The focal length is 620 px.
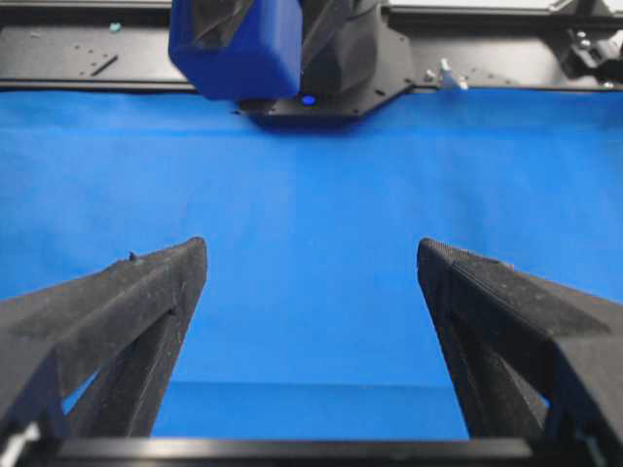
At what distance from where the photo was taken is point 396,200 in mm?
532

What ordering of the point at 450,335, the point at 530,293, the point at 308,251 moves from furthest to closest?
the point at 308,251, the point at 450,335, the point at 530,293

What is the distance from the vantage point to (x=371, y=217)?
51.8 cm

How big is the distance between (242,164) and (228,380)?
0.715 feet

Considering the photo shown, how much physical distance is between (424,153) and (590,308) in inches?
19.02

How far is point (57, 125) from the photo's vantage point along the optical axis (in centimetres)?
59.5

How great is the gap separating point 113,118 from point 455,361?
0.530 m

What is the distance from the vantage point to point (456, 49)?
0.706m

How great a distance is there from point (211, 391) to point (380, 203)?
0.219 metres

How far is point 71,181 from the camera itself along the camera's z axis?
0.546 m

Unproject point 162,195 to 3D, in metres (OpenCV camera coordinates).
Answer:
(-0.120, -0.030, 0.535)

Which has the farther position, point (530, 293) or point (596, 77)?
point (596, 77)

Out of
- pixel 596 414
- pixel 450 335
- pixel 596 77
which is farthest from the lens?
pixel 596 77

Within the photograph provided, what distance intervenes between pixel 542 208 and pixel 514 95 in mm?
132

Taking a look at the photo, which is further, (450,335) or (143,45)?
(143,45)

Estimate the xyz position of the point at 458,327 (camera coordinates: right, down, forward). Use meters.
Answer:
(0.035, 0.022, 0.139)

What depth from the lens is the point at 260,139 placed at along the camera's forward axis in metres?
0.582

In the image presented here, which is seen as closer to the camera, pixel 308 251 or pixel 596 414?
pixel 596 414

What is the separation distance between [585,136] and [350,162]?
0.231 meters

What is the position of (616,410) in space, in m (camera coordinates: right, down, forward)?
(0.042, 0.024, 0.081)

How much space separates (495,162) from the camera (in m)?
0.567

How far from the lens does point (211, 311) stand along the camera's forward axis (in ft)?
1.475

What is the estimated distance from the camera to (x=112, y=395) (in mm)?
129
